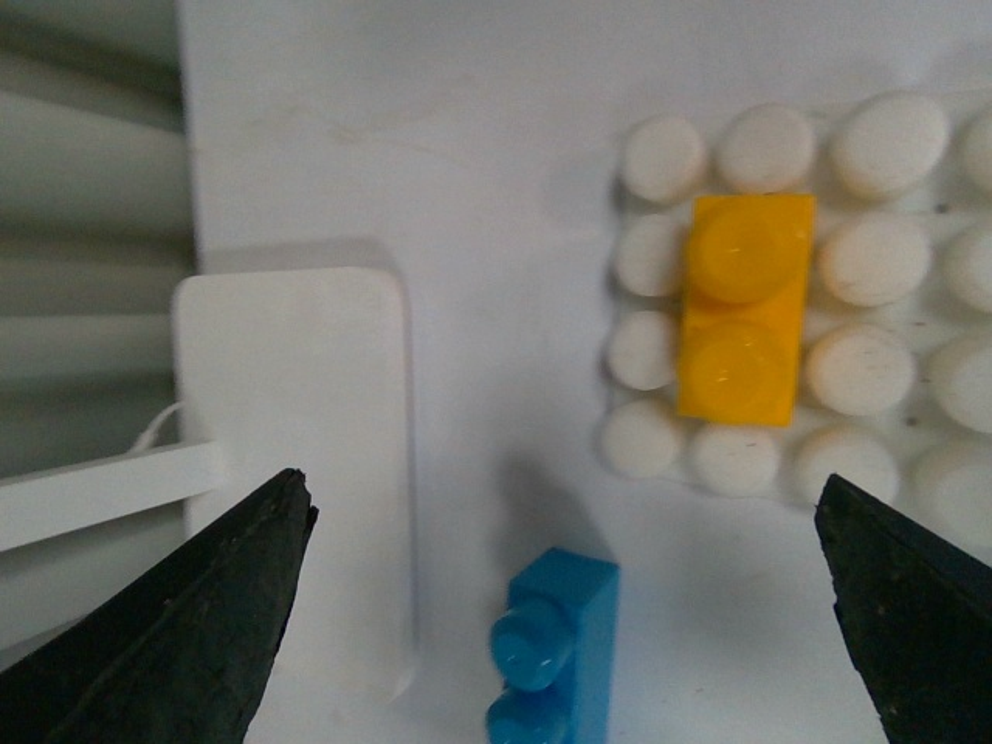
Going by the picture alone, is the blue brick at (552,639) up or down from the yellow block at (749,248)? One word.
Down
which direction does the yellow block at (749,248) have to move sideways to be centered in the pic?
Left
Find the yellow block at (749,248) in the image. Is the blue brick at (552,639) to the right or left of it?
Left
